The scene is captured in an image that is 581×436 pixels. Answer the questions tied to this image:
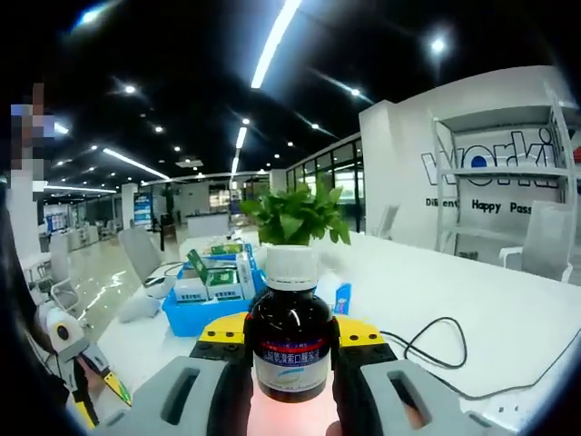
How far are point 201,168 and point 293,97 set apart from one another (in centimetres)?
411.0

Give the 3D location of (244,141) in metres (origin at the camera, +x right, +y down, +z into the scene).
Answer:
(-1.441, -2.219, 4.671)

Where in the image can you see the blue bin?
(207,300)

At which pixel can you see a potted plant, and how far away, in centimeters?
(292, 213), 59.5 centimeters

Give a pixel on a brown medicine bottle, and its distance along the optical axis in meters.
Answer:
(290,338), 0.079 meters

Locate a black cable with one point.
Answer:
(434, 352)

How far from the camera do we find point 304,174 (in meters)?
5.947

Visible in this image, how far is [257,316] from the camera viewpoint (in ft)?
0.291

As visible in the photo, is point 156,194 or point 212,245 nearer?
point 212,245

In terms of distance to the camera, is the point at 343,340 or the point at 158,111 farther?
the point at 158,111

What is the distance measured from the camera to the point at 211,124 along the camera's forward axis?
345.3 centimetres

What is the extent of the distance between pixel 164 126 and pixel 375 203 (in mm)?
4501

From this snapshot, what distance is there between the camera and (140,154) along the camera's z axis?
13.315 ft

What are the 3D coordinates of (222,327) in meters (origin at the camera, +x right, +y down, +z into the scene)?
(-0.038, 0.052, 0.081)

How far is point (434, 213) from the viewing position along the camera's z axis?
211.7 cm

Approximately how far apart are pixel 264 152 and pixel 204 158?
1983mm

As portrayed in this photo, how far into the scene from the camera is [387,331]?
11.58 inches

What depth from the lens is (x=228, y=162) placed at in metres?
5.643

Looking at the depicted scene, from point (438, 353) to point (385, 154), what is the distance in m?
2.930

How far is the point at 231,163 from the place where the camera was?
18.574ft

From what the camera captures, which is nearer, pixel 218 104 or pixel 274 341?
pixel 274 341
